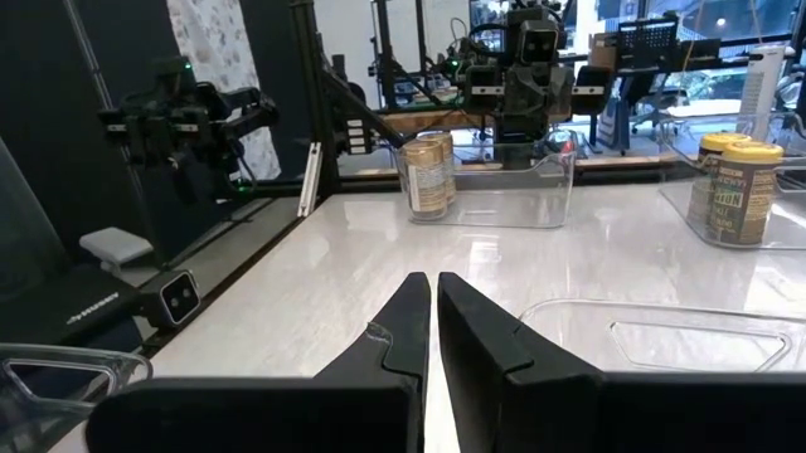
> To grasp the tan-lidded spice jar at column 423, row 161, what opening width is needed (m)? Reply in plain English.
Edge to edge, the tan-lidded spice jar at column 423, row 161 spans 0.056 m.
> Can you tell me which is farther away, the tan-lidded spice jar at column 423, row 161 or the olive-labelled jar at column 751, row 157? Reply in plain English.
Checking the tan-lidded spice jar at column 423, row 161 against the olive-labelled jar at column 751, row 157, the farther from the camera turns out to be the tan-lidded spice jar.
